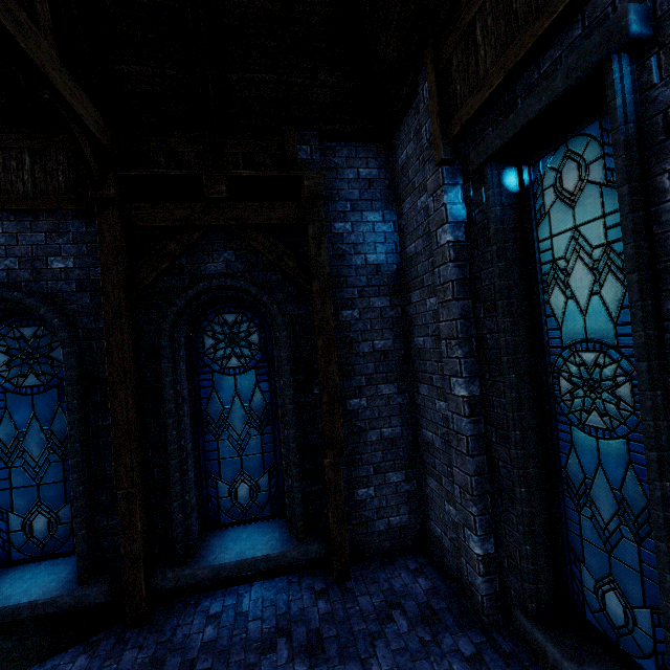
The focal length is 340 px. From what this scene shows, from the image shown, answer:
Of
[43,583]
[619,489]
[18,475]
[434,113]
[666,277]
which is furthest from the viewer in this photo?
[18,475]

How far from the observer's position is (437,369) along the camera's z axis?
4891 millimetres

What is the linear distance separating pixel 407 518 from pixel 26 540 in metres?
5.93

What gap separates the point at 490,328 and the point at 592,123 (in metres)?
2.07

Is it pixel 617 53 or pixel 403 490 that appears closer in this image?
pixel 617 53

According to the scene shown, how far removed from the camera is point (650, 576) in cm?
264

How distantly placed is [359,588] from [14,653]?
14.5 ft

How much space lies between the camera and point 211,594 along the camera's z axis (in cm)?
507

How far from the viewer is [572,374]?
10.5ft

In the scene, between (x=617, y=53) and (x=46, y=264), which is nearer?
(x=617, y=53)

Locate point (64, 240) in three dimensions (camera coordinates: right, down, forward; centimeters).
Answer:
(-399, -140, 493)

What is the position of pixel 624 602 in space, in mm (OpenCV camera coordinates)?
(2474, 2286, 2863)

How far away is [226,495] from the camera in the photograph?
559 centimetres

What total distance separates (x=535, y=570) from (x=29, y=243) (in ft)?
25.1

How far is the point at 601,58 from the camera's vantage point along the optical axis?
232 centimetres

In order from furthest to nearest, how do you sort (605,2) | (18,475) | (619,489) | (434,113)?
(18,475) > (434,113) > (619,489) > (605,2)

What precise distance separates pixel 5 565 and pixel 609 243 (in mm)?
8576

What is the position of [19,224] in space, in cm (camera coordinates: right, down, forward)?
(-455, -159, 483)

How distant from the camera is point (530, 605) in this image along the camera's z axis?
3.50 m

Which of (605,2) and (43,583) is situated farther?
(43,583)

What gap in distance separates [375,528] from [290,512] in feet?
4.85

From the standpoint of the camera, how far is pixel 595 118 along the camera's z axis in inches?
109

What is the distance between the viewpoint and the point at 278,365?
212 inches
